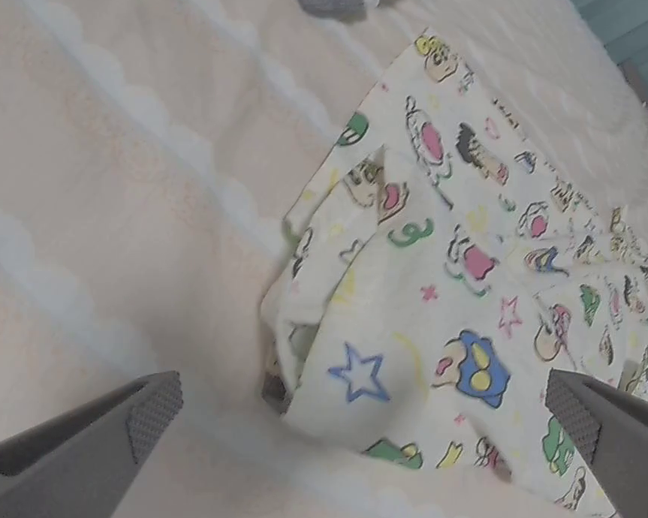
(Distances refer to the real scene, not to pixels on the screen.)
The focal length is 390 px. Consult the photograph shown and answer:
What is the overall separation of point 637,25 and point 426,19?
59.59 inches

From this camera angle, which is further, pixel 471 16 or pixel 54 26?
pixel 471 16

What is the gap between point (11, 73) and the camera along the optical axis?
0.403 feet

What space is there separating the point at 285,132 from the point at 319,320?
9.8 cm

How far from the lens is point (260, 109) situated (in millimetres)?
189

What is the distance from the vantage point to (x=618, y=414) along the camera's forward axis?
0.206 ft

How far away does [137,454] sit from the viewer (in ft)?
0.276

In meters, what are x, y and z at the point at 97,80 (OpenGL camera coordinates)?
(-0.100, 0.072, -0.144)

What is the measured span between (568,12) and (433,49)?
880 millimetres

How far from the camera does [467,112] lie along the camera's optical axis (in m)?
0.297

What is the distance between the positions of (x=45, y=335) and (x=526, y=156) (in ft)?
1.253

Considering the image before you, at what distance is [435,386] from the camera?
179mm

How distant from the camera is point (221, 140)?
173mm

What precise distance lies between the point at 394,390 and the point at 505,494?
0.490ft

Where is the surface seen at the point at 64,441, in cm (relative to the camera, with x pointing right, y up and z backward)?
(-4.6, -3.4, -6.2)

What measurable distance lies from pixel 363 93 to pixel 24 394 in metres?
0.235

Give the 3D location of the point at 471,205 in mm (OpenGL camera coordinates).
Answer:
(105, 36, -264)

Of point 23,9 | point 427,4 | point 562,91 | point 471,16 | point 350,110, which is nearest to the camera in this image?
point 23,9

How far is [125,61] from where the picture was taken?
153mm

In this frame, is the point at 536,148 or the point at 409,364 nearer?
the point at 409,364

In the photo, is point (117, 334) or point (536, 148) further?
point (536, 148)

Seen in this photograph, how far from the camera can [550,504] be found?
0.246m

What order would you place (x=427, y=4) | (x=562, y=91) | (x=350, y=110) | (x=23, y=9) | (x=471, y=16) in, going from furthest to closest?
(x=562, y=91) → (x=471, y=16) → (x=427, y=4) → (x=350, y=110) → (x=23, y=9)
